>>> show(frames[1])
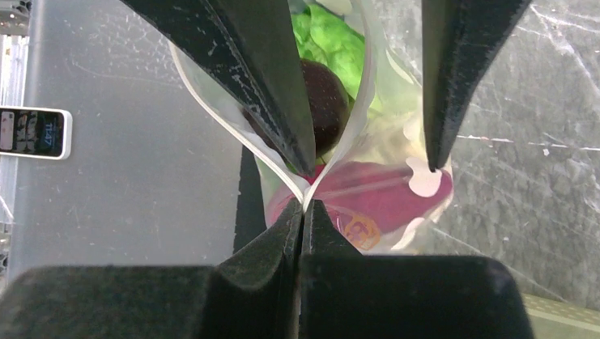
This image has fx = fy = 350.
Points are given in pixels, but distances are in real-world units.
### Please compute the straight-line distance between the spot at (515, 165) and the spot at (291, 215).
380 millimetres

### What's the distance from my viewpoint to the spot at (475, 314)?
30 millimetres

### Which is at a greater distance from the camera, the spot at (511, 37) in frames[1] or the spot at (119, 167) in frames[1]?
The spot at (119, 167) in frames[1]

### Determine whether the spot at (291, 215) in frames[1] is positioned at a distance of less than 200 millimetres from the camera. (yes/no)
Yes

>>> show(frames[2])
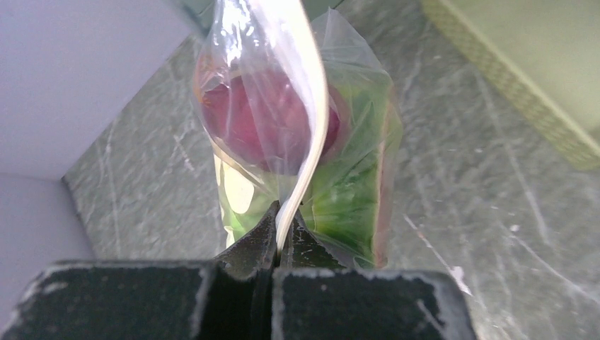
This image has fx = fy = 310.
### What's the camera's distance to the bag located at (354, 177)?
165 millimetres

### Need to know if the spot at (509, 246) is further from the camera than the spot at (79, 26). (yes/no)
No

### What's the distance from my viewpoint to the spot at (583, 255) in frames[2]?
313 millimetres

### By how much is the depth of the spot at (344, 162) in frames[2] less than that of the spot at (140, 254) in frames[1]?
369 millimetres

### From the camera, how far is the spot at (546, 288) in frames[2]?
321 millimetres

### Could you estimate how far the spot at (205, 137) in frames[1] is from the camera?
499 millimetres

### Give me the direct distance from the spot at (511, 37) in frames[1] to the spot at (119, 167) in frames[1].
560 millimetres

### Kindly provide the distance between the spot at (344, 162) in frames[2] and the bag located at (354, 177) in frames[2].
10 millimetres

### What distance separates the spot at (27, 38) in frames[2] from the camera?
439 millimetres

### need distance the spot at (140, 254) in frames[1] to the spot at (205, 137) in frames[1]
202 millimetres

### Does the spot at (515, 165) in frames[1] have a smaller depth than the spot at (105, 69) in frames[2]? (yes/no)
Yes

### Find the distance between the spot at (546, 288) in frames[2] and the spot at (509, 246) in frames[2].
52 millimetres

